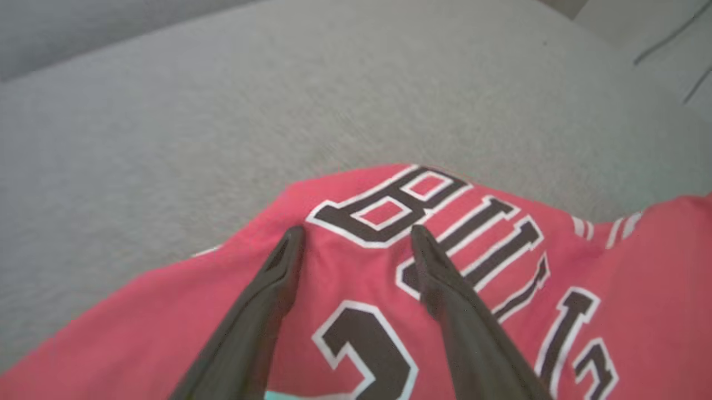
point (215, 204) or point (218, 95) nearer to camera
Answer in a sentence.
Of point (215, 204) and point (218, 95), the lower depth value goes to point (215, 204).
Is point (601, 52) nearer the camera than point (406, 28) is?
No
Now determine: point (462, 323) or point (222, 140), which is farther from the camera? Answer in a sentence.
Of point (462, 323) and point (222, 140), the one with the larger depth is point (222, 140).
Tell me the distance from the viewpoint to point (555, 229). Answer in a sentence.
Seen from the camera, point (555, 229) lies at a depth of 0.124 m.
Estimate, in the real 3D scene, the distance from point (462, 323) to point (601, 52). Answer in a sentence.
distance from point (462, 323) to point (601, 52) is roughly 0.423 m
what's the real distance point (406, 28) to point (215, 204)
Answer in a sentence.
The 3D distance between point (406, 28) and point (215, 204) comes to 0.227 m.
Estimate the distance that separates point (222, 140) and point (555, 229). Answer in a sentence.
A straight line from point (222, 140) to point (555, 229) would be 0.175 m long.
